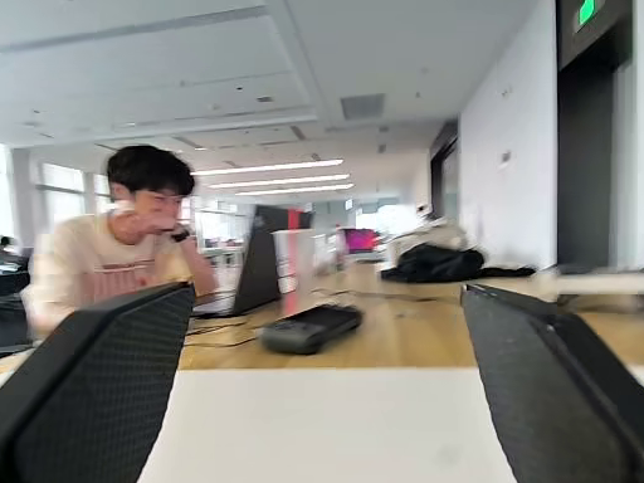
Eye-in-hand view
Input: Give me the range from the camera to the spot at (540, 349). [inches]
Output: 2.5 inches
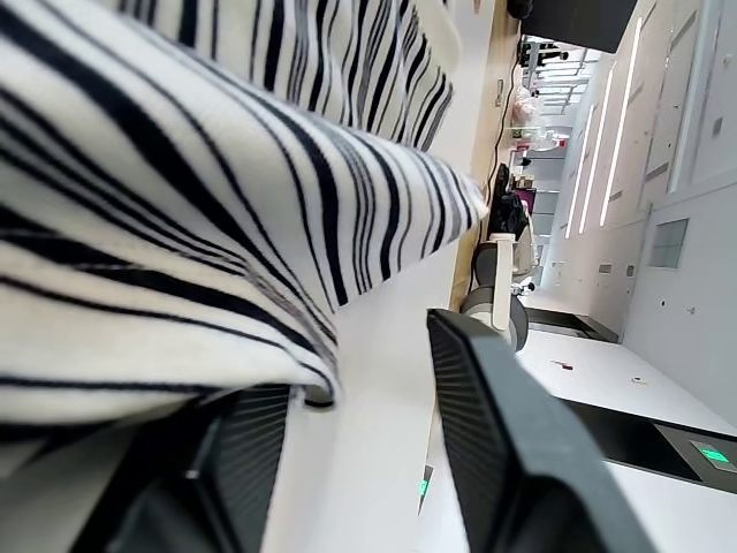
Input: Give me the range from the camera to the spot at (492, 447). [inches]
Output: 2.5 inches
